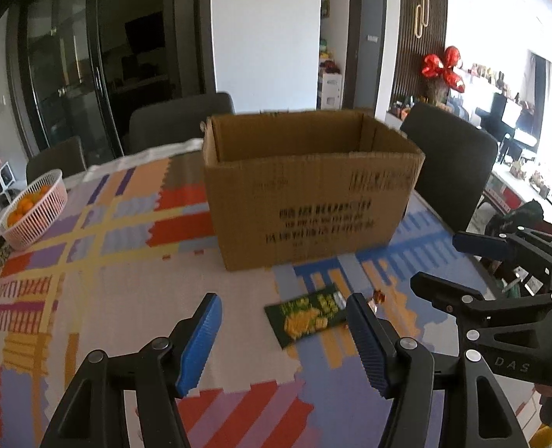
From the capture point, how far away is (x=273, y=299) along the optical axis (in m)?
0.27

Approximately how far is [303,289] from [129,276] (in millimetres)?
242

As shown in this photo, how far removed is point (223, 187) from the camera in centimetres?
20.5

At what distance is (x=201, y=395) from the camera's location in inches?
7.09

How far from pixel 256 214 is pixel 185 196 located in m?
0.24

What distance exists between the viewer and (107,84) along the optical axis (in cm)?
239.4

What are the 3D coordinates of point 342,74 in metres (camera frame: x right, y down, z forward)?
(0.956, -2.223, 2.910)

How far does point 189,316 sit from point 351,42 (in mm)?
3697

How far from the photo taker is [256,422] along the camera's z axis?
0.533 feet

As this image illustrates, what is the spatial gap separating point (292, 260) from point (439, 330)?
209 mm

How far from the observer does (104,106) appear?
1.11 metres

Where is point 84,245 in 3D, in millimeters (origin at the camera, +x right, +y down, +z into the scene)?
(-350, 34, 331)

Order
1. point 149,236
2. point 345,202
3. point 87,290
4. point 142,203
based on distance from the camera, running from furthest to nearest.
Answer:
point 142,203
point 149,236
point 87,290
point 345,202

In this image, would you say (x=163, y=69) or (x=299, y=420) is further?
(x=163, y=69)

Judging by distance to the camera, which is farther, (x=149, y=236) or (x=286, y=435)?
(x=149, y=236)

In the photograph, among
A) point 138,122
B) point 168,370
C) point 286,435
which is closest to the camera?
point 168,370

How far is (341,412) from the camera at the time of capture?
0.17 meters

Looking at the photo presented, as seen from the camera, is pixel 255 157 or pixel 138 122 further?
pixel 138 122

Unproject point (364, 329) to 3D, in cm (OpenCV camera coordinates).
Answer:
(3.6, 4.3, 8.6)

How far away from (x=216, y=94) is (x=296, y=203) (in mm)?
647

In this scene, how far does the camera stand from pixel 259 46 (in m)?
1.04

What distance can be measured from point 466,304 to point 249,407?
200mm

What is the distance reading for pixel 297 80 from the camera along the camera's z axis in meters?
1.23
